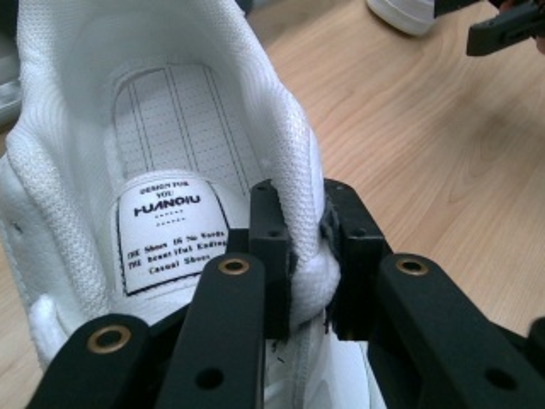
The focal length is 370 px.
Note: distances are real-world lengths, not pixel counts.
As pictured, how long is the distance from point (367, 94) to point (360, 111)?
0.084 ft

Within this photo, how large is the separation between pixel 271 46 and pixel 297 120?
268 millimetres

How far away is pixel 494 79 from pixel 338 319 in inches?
17.79

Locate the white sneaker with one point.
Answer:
(157, 169)

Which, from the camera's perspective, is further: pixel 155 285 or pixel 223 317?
pixel 155 285

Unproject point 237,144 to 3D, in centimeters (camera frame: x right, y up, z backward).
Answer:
(-1.5, 2.6, -16.0)

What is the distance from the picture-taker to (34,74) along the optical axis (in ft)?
0.347

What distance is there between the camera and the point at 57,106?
10.5cm

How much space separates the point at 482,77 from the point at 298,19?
8.77 inches

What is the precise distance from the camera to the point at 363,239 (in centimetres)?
7.9

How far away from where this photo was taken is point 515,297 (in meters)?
0.293

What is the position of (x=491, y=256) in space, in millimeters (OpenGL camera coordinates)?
(178, -42, -304)

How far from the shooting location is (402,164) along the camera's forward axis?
31.9cm

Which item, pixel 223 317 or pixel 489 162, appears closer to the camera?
pixel 223 317

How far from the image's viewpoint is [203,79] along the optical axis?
168mm

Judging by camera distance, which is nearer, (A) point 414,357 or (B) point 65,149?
(A) point 414,357

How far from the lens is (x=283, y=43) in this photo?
342 mm

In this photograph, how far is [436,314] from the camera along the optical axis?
0.061 metres
